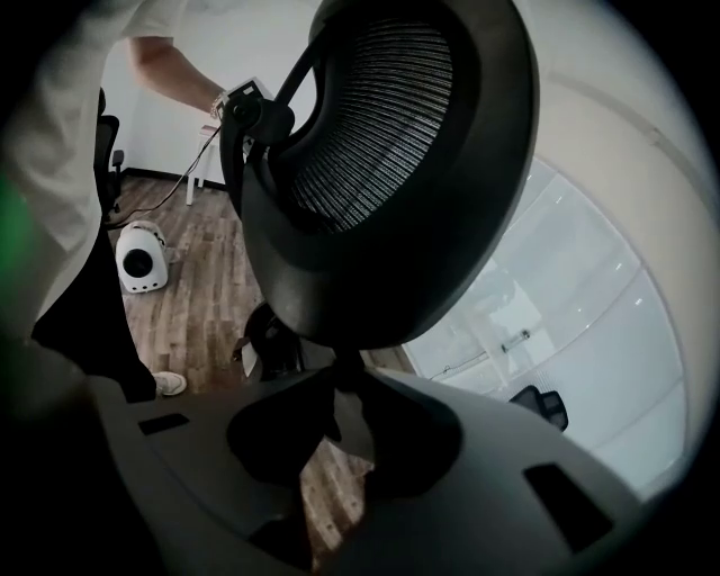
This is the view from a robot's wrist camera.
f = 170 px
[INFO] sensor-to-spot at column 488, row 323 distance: 1.3m
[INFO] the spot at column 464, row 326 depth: 1.4m
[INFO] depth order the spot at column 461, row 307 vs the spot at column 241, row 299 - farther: the spot at column 461, row 307
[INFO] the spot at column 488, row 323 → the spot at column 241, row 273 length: 2.2m
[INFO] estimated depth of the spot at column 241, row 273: 1.3m
